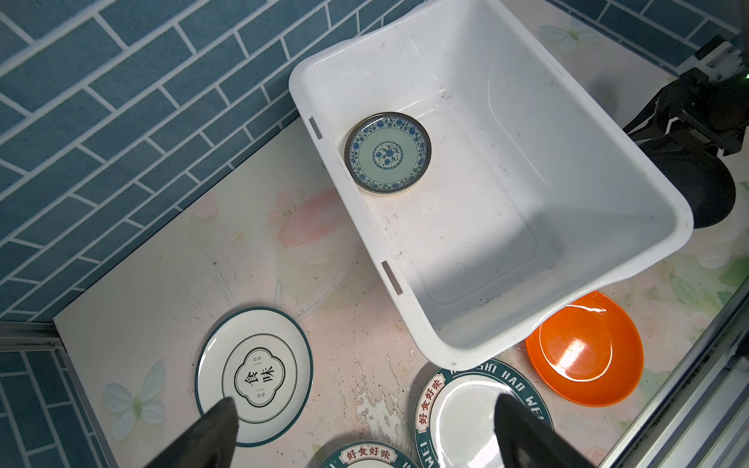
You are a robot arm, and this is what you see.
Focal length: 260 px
> I'm trying to figure out which is farther from the gripper's fingertips, the blue-green patterned plate at (387, 152) or the white black-rimmed plate at (260, 373). Which is it?
Options: the white black-rimmed plate | the blue-green patterned plate
the blue-green patterned plate
> Which one, the white plastic bin at (478, 348) or the orange plate at (583, 348), is closer to the gripper's fingertips?
Options: the orange plate | the white plastic bin
the white plastic bin
